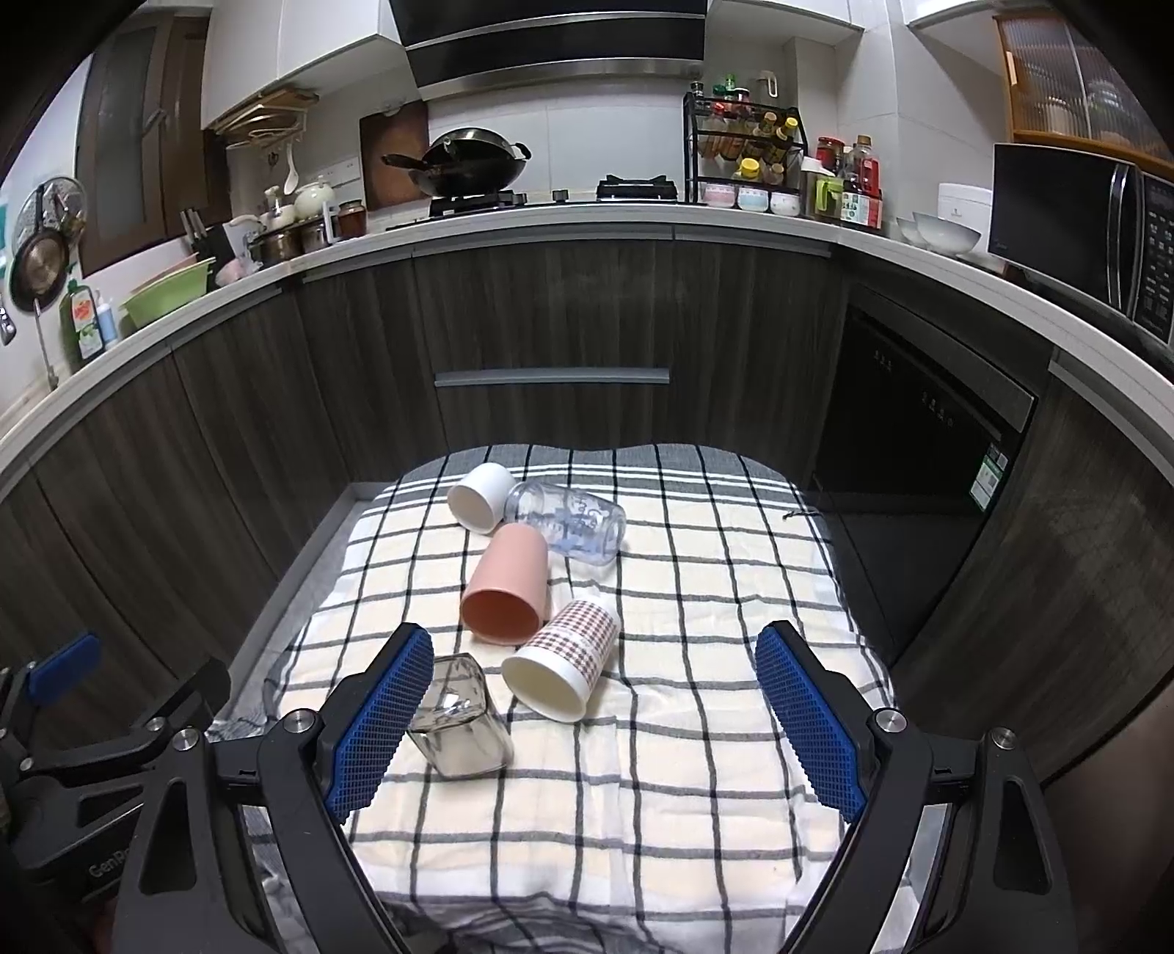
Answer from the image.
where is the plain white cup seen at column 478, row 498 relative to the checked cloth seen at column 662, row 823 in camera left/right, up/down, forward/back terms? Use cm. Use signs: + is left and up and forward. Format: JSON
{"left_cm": 18.0, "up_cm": 23.9, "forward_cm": 23.1}
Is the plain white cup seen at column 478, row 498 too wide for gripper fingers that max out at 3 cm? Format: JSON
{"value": true}
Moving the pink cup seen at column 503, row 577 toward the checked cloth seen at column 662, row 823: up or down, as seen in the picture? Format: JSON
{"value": "down"}
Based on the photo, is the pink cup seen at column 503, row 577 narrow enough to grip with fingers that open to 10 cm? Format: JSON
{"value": true}
